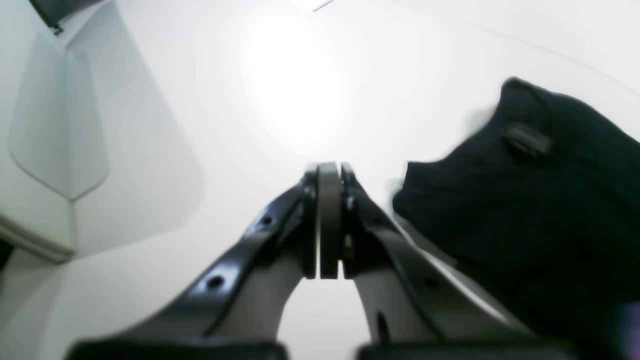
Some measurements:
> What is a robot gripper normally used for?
Grasping and moving objects
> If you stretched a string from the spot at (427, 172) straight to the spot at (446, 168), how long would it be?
about 0.7 in
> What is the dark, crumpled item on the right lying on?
It is lying on a white surface.
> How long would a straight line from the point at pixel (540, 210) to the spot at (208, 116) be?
about 17.5 in
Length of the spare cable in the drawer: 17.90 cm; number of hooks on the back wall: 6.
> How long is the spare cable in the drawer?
The spare cable in the drawer is 17.90 cm long.
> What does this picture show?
A wrist-camera view shows a black gripper over a white surface, with a crumpled dark cloth-like item on the right and a pale, panel-like object on the left.
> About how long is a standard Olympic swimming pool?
A standard Olympic swimming pool is 50 metres long.
